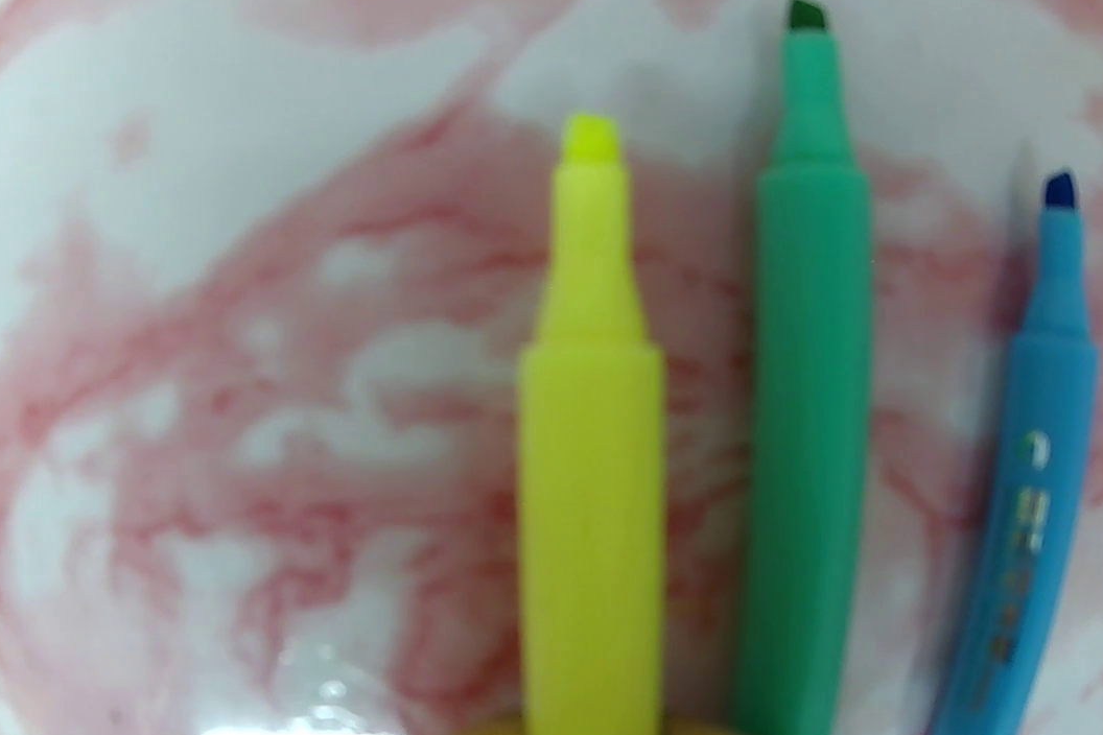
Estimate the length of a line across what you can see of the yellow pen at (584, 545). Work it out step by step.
Physical size ~ 1.5 cm
Opposite edges: (518, 545), (664, 545)
Size in the image = 664 - 518 = 146 px
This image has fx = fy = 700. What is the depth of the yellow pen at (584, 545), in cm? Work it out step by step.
Distance from the camera = focal length * physical size / size in the image = 700 * 1.5 / 146 = 7.2 cm
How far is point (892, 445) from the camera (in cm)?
9.4
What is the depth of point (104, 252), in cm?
8.3
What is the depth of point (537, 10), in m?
0.083
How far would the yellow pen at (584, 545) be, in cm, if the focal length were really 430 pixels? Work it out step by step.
Distance from the camera = focal length * physical size / size in the image = 430 * 1.5 / 146 = 4.4 cm
